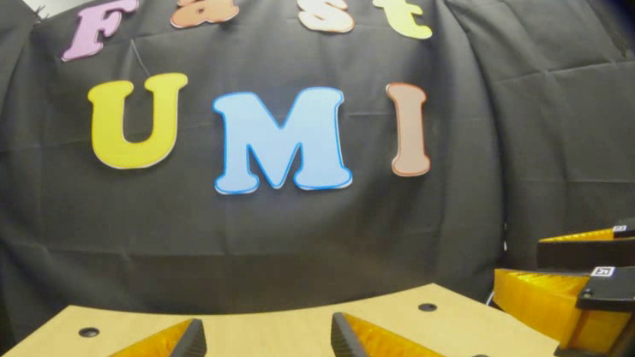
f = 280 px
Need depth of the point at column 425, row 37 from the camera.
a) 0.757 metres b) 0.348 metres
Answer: a) 0.757 metres
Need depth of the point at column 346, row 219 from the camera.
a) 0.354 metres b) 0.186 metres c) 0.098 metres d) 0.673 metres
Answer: d) 0.673 metres
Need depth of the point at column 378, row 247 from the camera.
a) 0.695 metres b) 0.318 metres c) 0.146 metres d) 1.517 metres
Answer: a) 0.695 metres
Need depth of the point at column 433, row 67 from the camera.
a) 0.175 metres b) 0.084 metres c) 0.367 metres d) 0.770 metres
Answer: d) 0.770 metres
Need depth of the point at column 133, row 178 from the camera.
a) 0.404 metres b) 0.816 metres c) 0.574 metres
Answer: c) 0.574 metres
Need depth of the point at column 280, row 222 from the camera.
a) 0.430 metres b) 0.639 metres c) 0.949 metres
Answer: b) 0.639 metres
